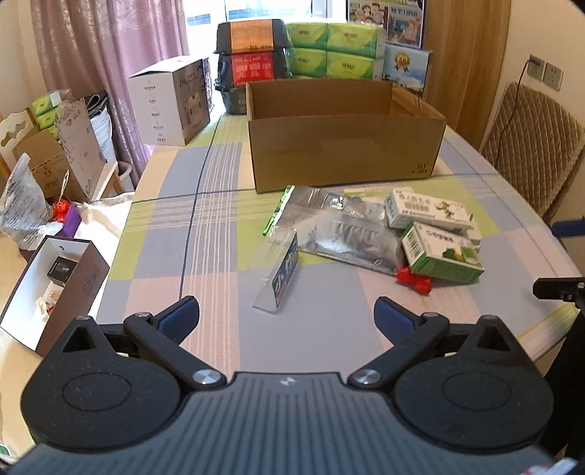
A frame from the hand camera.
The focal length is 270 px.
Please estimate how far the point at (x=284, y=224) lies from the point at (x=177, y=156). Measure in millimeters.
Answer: approx 332 millimeters
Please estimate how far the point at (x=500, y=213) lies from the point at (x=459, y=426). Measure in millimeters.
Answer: approx 527 millimeters
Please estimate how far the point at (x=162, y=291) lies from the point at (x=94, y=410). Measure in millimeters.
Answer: approx 295 millimeters
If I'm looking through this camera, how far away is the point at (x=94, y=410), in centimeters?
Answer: The depth is 3.9 centimeters.
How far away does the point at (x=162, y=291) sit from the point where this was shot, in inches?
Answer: It's roughly 12.2 inches from the lens.
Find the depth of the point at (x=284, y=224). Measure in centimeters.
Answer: The point at (x=284, y=224) sits about 35.7 centimeters away.
